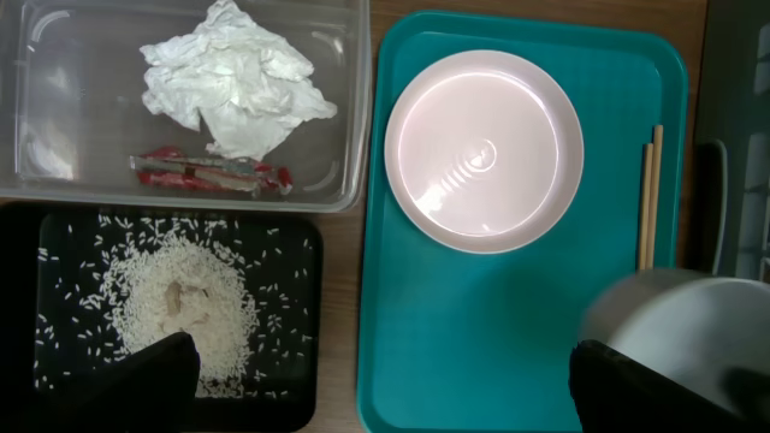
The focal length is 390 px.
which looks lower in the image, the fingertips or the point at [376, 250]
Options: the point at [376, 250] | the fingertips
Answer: the fingertips
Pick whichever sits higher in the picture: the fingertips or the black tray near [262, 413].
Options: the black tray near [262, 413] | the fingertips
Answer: the fingertips
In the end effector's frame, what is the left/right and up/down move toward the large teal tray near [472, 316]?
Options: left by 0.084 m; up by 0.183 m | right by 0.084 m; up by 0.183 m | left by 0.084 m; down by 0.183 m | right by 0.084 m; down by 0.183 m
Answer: right by 0.084 m; down by 0.183 m
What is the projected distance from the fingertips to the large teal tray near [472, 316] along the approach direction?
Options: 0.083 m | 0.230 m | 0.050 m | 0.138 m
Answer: 0.230 m
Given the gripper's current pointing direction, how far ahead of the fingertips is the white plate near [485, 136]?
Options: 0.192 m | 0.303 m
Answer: 0.303 m
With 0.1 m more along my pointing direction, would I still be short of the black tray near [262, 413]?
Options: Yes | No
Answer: Yes
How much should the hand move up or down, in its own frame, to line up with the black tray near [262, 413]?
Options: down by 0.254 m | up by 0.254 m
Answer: down by 0.254 m
